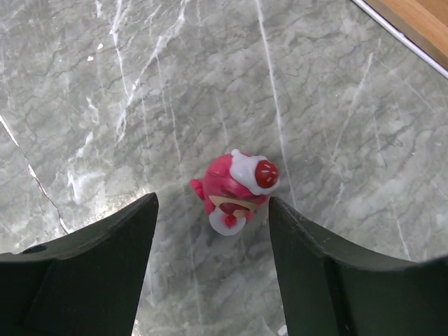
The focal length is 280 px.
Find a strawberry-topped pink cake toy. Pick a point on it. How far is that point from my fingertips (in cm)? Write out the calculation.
Where the fingertips would meet: at (212, 202), depth ≈ 14.9 cm
Strawberry-topped pink cake toy: at (236, 185), depth ≈ 13.3 cm
Ahead = object depth − fingertip depth = 13.3 − 14.9 = -1.6 cm
Right of the fingertips ≈ 1.3 cm
Down from the fingertips ≈ -1.0 cm
Straight-line distance = √(ahead² + right² + down²) = √((-1.6)² + 1.3² + (-1.0)²) = 2.3 cm
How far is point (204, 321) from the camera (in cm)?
17.8
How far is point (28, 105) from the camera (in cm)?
17.9
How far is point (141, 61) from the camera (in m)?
0.191
